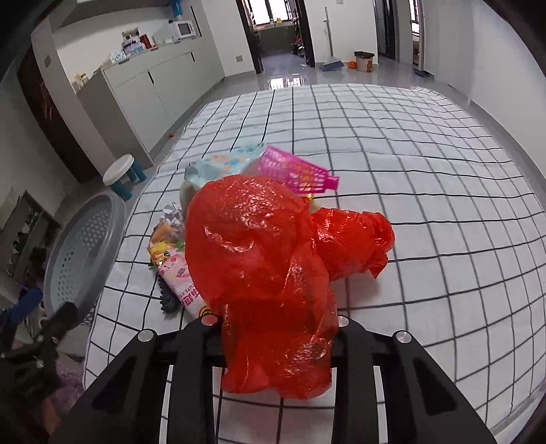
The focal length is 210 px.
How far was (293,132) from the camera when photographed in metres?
0.30

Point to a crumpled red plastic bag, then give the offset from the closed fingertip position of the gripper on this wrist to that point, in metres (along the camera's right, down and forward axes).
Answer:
(266, 260), offset (-0.004, -0.027, -0.053)

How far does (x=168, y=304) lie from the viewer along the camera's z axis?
0.16 m

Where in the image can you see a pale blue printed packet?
(221,164)

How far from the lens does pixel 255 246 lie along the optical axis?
7.7 cm

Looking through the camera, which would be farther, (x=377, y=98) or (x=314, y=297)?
(x=377, y=98)

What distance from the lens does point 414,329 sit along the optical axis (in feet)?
0.41

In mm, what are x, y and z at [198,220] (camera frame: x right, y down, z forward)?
(-32, -5, 85)

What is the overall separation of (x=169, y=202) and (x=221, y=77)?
9.714ft

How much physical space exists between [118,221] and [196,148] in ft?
0.60

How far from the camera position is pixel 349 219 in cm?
11.0

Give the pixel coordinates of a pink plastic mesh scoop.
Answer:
(300, 176)

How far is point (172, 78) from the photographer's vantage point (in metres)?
1.30

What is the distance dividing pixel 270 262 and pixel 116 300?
22.4cm

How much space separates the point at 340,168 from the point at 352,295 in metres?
0.15

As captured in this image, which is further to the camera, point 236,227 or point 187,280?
point 187,280

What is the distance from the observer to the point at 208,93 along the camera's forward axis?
6.586ft

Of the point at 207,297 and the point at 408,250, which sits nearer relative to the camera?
the point at 207,297

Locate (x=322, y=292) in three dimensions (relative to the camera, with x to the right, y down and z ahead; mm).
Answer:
(19, 23, 78)

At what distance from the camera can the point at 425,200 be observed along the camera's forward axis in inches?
7.36
